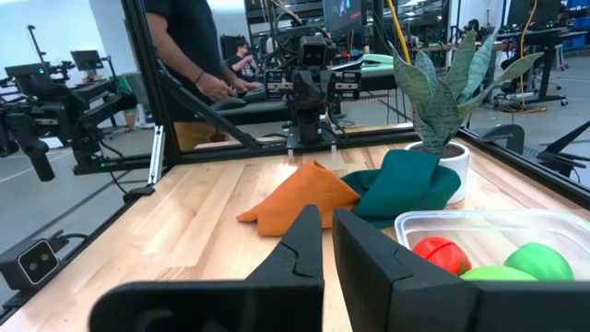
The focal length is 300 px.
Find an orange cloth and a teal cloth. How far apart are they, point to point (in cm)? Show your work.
Orange cloth: at (312, 187), depth ≈ 41.2 cm
Teal cloth: at (412, 184), depth ≈ 39.4 cm
Gap across the image ≈ 13.1 cm
Depth gap = 41.2 − 39.4 = 1.8 cm
Total distance = √(gap across the image² + depth gap²) = √(13.1² + 1.8²) = 13.2 cm
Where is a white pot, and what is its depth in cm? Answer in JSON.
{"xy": [457, 162], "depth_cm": 43.6}
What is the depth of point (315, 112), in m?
0.742
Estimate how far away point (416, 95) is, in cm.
42.4
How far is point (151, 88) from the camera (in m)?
0.702
